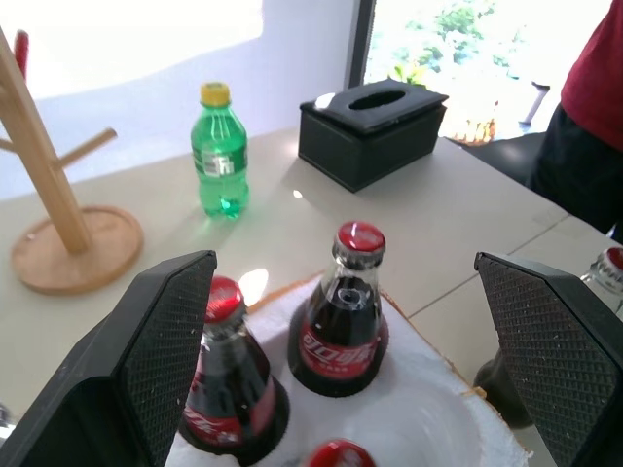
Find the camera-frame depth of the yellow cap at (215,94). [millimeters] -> 424 mm
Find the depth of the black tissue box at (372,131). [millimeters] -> 531 mm
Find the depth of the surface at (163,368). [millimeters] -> 70 mm
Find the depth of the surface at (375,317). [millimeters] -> 243 mm
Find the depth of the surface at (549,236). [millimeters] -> 539 mm
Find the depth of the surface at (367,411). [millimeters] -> 246 mm
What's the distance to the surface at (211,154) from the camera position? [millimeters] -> 447 mm
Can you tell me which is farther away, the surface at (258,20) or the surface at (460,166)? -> The surface at (258,20)
